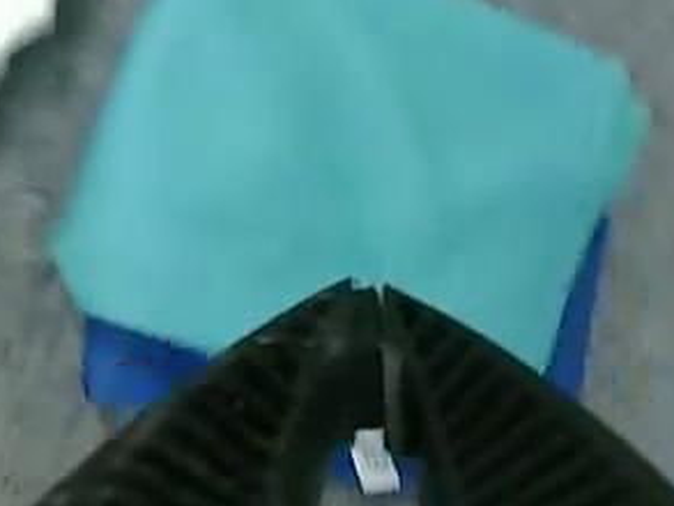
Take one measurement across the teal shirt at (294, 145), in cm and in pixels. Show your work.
True span ≈ 15.7 cm
Opposite edges: (121, 70), (574, 267)
Span in pixels = √((574 - 121)² + (267 - 70)²) = 494 px
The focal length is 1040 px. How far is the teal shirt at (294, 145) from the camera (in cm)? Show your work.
Depth = focal length · true span / span in pixels = 1040 · 15.7 / 494 = 33.1 cm
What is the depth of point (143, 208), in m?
0.286
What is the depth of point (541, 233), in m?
0.346
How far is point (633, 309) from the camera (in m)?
0.418
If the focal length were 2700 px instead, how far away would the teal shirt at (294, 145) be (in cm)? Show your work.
Depth = focal length · true span / span in pixels = 2700 · 15.7 / 494 = 85.8 cm
